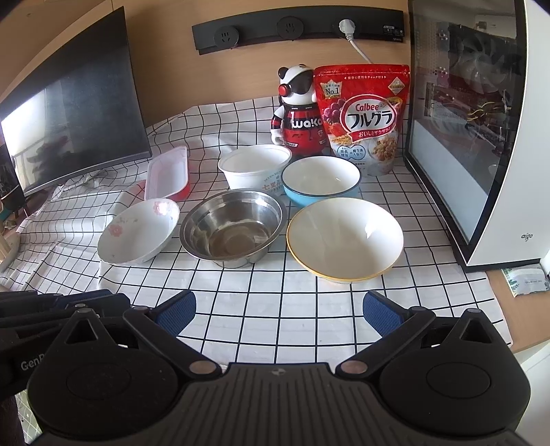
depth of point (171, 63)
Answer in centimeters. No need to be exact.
Maybe 52 centimeters.

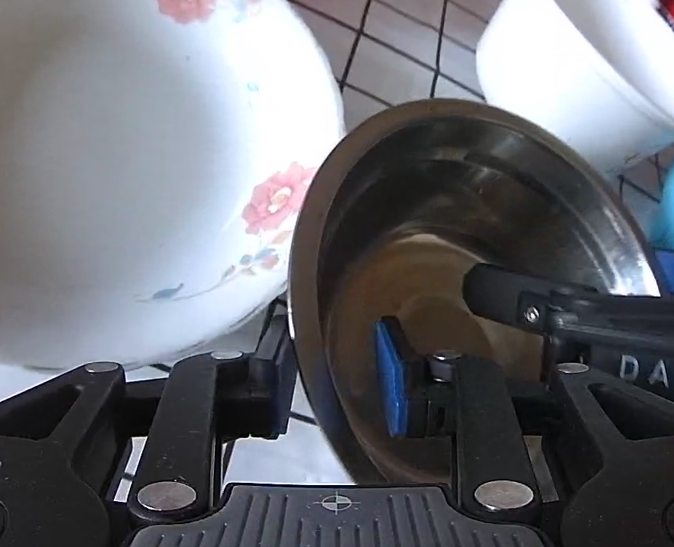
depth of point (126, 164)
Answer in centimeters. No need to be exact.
Maybe 20 centimeters.

